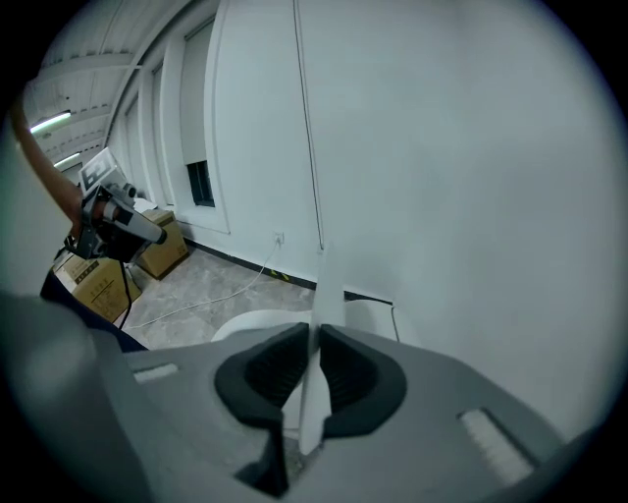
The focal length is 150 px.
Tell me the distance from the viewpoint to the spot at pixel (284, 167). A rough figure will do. From where the picture was taken, the spot at pixel (284, 167) is about 32 in away.
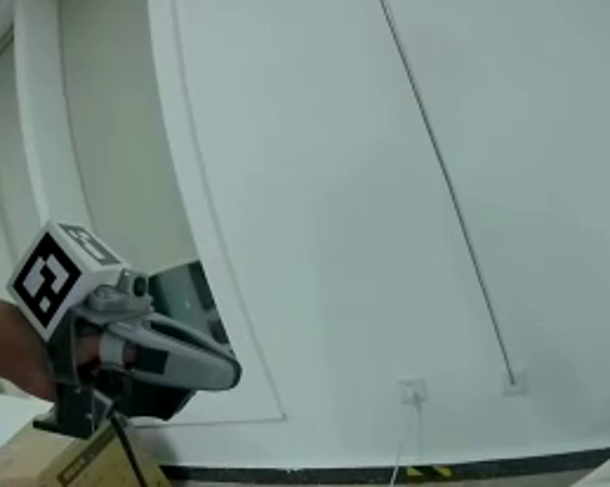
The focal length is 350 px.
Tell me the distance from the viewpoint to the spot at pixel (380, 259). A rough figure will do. From where the picture was taken, the spot at pixel (380, 259) is about 43 in away.
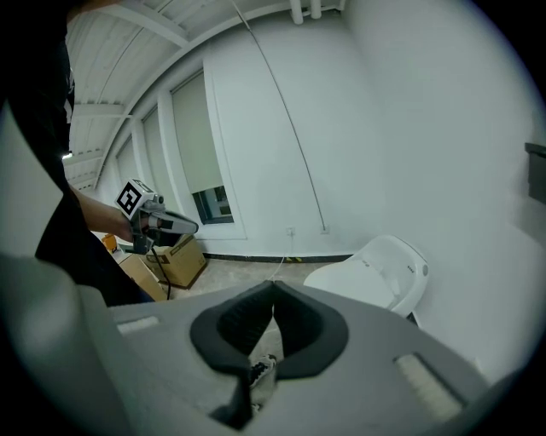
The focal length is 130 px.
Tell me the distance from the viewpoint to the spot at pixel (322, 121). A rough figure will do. From where the picture was taken, the spot at pixel (322, 121) is about 36 in away.
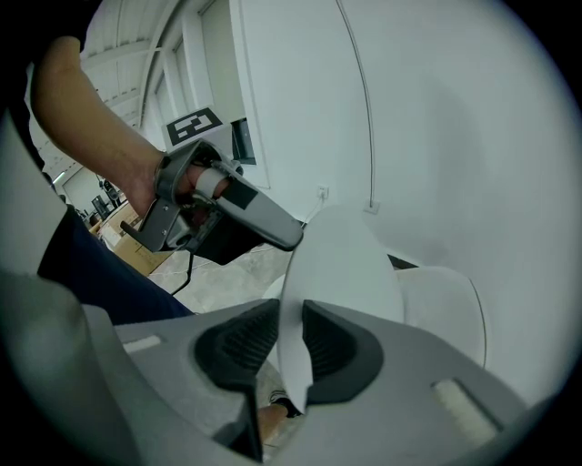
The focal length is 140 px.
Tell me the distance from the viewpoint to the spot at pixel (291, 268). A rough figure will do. From where the picture was taken, the spot at pixel (291, 268) is about 5 in away.
